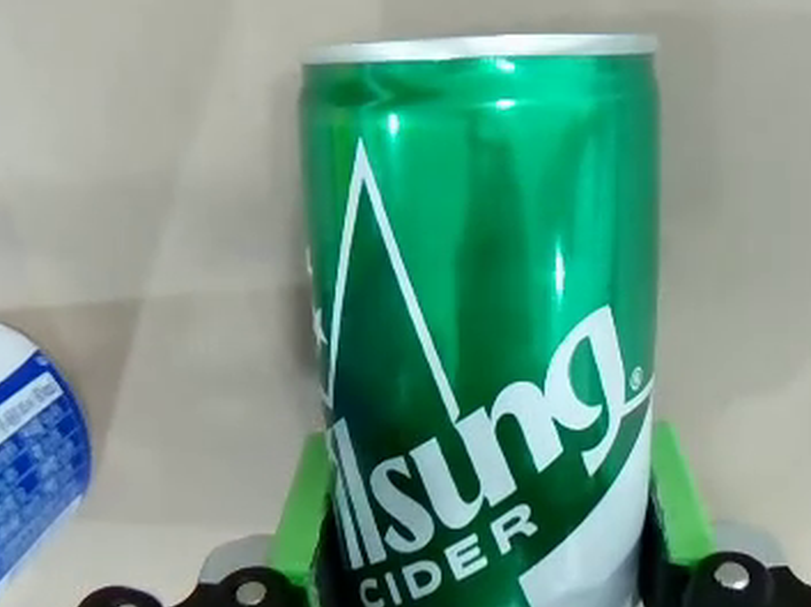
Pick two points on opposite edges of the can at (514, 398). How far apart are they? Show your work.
Physical span ≈ 4.6 cm
Edges: (325, 398), (651, 398)
Span in the image = 651 - 325 = 326 px
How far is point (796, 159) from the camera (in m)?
0.14
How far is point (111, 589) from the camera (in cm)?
9.8
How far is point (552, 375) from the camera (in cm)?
10.5
